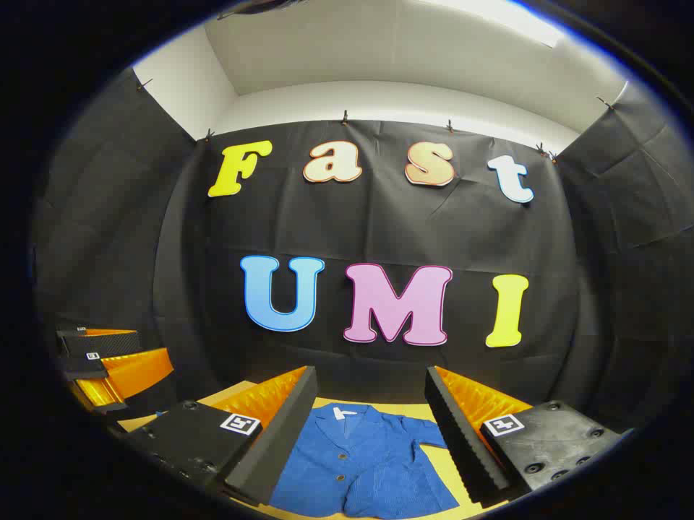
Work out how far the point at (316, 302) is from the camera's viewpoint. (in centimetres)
79.2 centimetres
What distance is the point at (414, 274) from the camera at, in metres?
0.730 metres
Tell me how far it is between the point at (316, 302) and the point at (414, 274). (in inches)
13.9 inches
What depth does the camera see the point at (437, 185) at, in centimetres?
77.6 centimetres
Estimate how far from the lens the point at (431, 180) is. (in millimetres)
787 millimetres
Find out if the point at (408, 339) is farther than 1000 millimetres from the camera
No
